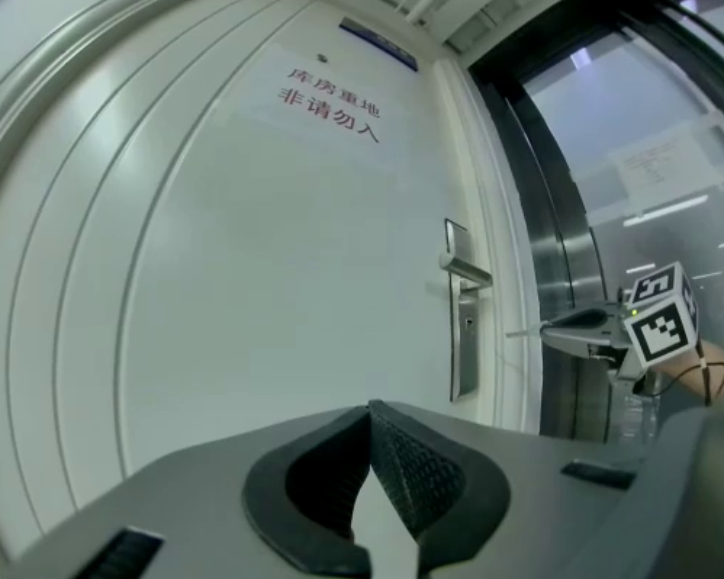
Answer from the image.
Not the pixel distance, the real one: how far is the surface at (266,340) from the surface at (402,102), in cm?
Around 59.5 centimeters.
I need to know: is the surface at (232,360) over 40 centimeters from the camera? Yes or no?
No.
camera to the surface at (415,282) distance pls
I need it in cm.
The depth is 33.3 centimeters.
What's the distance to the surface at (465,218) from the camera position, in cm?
It's 44.9 centimeters away.
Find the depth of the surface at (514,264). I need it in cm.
Estimated at 42.8 centimeters.
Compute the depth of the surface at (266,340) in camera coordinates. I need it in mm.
I'd say 212 millimeters.
